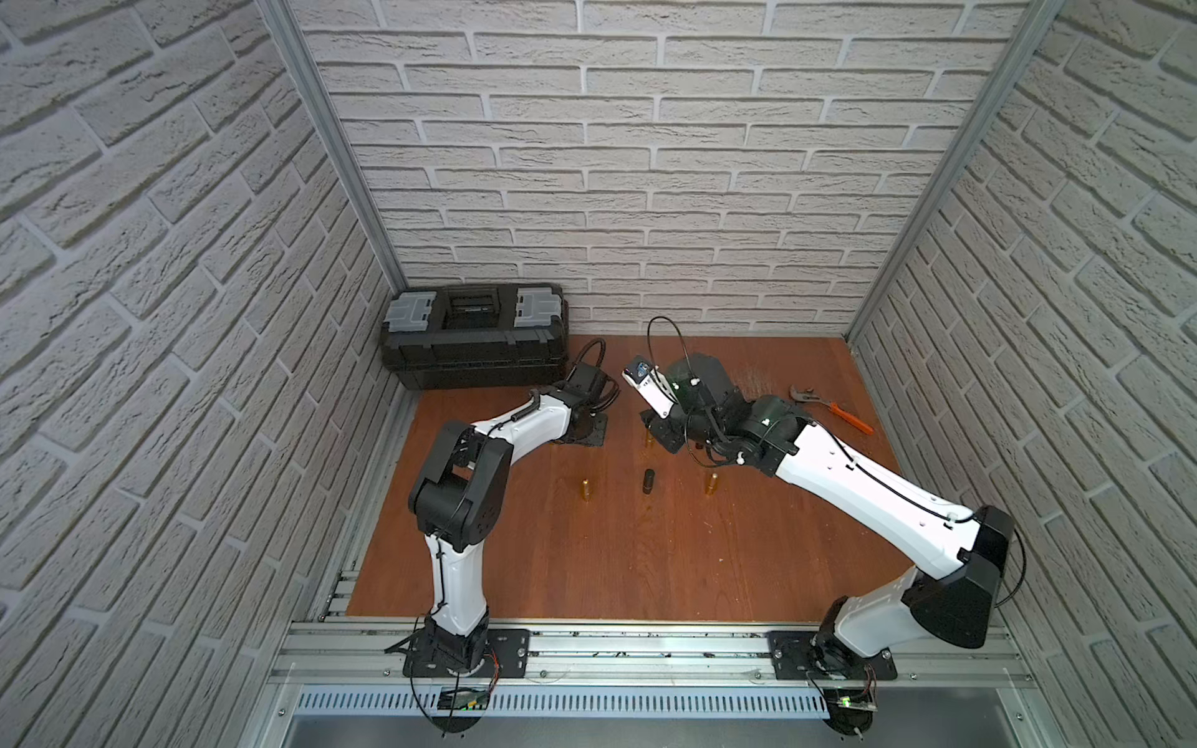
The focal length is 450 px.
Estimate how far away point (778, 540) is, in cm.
88.5
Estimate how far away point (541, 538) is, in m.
0.884
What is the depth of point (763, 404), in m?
0.540
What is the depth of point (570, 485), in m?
0.951
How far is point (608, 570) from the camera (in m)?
0.845
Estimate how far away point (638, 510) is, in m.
0.923
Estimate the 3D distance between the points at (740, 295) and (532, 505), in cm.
73.5
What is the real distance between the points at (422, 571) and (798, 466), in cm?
70.6
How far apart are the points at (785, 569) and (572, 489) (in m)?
0.439
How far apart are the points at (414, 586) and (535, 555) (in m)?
0.221
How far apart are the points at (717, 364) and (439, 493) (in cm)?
36.0
